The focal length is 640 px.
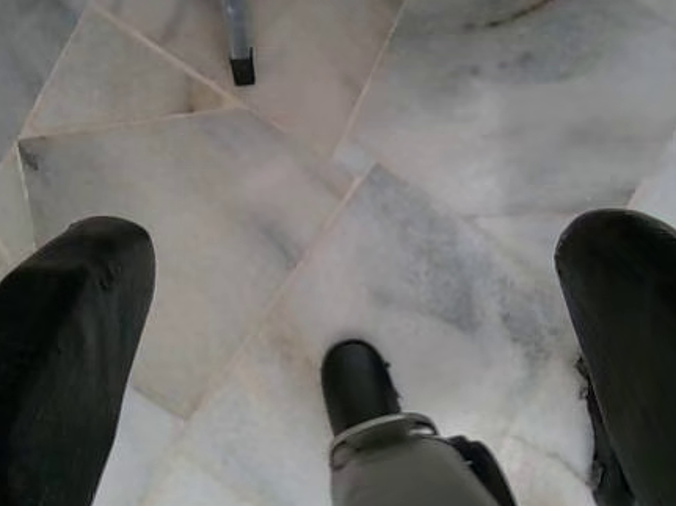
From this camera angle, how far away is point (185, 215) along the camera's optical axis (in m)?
0.648

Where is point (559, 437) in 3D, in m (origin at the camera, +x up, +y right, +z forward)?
(-0.185, 0.222, 0.661)

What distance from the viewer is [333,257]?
654 millimetres

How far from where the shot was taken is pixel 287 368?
0.648m

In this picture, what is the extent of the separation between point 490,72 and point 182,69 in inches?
12.82

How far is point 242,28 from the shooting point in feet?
1.958

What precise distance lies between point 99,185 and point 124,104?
8.9 centimetres

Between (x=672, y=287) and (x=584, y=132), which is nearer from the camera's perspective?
(x=672, y=287)

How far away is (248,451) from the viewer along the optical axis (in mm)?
644

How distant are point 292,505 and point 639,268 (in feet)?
2.034

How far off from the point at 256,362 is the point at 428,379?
0.573 ft

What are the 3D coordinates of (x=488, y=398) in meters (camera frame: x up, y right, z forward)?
(-0.146, 0.151, 0.658)

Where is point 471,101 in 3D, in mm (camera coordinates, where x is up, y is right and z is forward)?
(161, 141, 669)

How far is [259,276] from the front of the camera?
650mm

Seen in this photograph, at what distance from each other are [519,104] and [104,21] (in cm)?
45.0

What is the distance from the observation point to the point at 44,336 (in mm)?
65

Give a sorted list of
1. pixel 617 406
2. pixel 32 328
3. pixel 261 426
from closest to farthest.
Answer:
pixel 32 328 → pixel 617 406 → pixel 261 426

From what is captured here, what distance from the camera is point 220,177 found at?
0.650 m

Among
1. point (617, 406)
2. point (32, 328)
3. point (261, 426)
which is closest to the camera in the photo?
point (32, 328)

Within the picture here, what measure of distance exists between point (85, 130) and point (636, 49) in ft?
1.950

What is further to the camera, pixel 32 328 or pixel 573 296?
pixel 573 296

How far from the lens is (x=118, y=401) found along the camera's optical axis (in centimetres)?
8.8

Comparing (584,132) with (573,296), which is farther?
(584,132)
